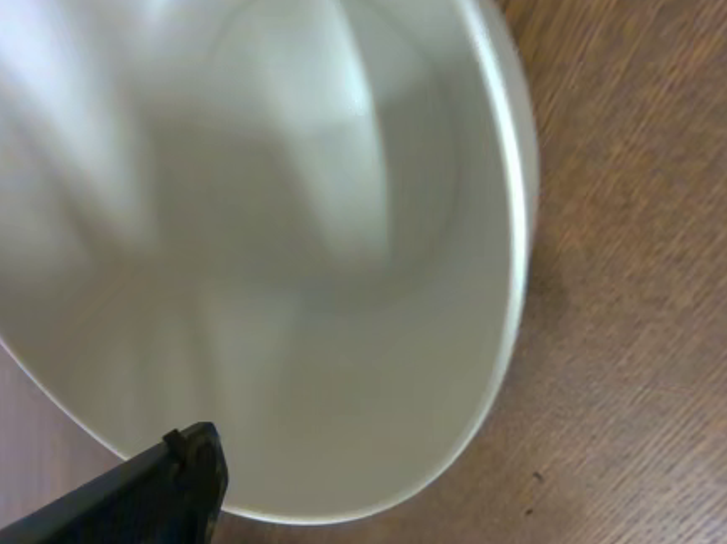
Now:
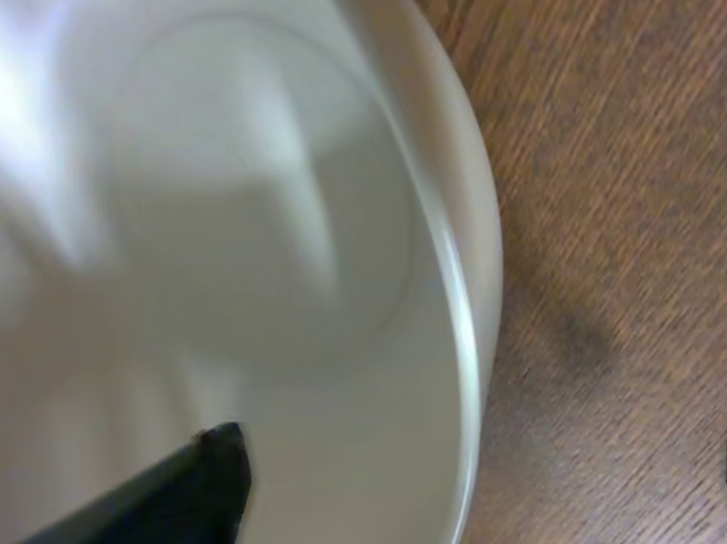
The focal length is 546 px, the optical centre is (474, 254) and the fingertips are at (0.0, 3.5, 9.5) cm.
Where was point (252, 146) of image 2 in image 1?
[325, 96]
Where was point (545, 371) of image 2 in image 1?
[566, 299]
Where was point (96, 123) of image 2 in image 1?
[189, 75]
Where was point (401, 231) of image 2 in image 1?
[449, 172]
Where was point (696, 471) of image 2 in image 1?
[694, 389]
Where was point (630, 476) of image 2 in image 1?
[636, 393]
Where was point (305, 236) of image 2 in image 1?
[365, 176]
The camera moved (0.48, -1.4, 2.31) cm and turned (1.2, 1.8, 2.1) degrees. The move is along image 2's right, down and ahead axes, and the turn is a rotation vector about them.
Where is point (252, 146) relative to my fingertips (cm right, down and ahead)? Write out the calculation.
In image 1: (325, 96)
Lens distortion: small
Without the rotation = (325, 96) rotated by (-1.2, -1.8, -2.1) degrees = (302, 113)
Parallax in x = 302 − 252 = 50 px
Pixels from centre = 302 − 474 = -172 px
Depth = (focal length × move right − pixels from centre × move ahead) / parallax = (546 × 0.48 − (-172) × 2.31) / 50 = (262.08 − (-397.32)) / 50 = 659.4 / 50 = 13.2 cm
Right of the camera = (x − centre x) × depth / focal length = (252 − 474) × 13.2 / 546 = -5.4 cm
Down from the camera = (y − centre y) × depth / focal length = (146 − 254) × 13.2 / 546 = -2.6 cm
From the fingertips = (right, down, depth) − fingertips = (-5.4, -2.6, 13.2) − (0.0, 3.5, 9.5) = (-5.4, -6.1, 3.7) cm
Between the fingers? no
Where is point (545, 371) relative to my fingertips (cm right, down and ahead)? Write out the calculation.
In image 1: (566, 299)
Lens distortion: small
Without the rotation = (566, 299) rotated by (-1.2, -1.8, -2.1) degrees = (550, 307)
Parallax in y = 307 − 371 = -64 px
Pixels from centre = 307 − 254 = 53 px
Depth = (focal length × move down − pixels from centre × move ahead) / parallax = (546 × (-1.4) − 53 × 2.31) / (-64) = (-764.4 − 122.43) / (-64) = -886.83 / (-64) = 13.9 cm
Right of the camera = (x − centre x) × depth / focal length = (545 − 474) × 13.9 / 546 = 1.8 cm
Down from the camera = (y − centre y) × depth / focal length = (371 − 254) × 13.9 / 546 = 3.0 cm
From the fingertips = (right, down, depth) − fingertips = (1.8, 3.0, 13.9) − (0.0, 3.5, 9.5) = (1.8, -0.5, 4.4) cm
Between the fingers? no
